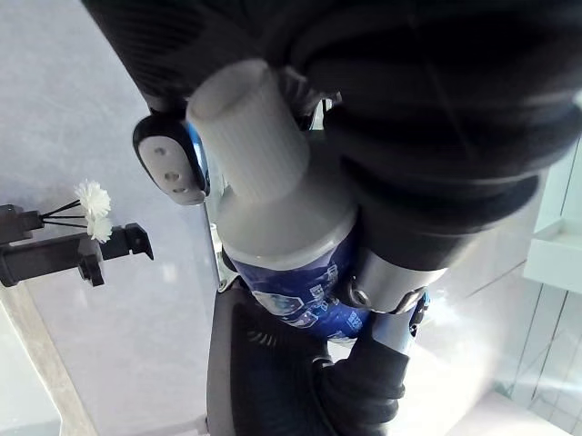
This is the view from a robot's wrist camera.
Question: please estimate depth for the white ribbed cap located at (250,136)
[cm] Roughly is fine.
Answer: Depth: 7 centimeters.

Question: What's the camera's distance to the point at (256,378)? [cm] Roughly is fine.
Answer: Around 12 centimeters.

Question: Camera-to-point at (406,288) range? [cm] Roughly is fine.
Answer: I'd say 9 centimeters.

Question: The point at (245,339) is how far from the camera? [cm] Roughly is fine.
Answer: Roughly 13 centimeters.

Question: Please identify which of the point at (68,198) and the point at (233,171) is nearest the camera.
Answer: That's the point at (233,171).

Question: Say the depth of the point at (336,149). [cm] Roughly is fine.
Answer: Looks like 7 centimeters.

